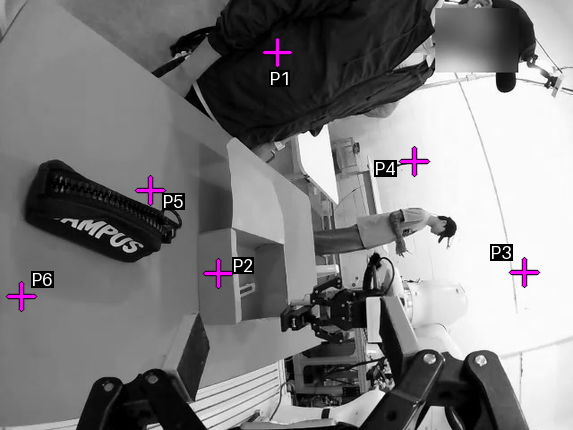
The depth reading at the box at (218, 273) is sixty centimetres.
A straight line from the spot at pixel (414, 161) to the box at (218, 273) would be four hundred fifteen centimetres long.
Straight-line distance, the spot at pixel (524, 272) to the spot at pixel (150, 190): four hundred fourteen centimetres.
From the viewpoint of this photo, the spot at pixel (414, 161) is four hundred nineteen centimetres away.
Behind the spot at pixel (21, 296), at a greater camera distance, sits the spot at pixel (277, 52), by thirty-six centimetres.
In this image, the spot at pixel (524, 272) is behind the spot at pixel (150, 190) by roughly two hundred sixty-four centimetres.
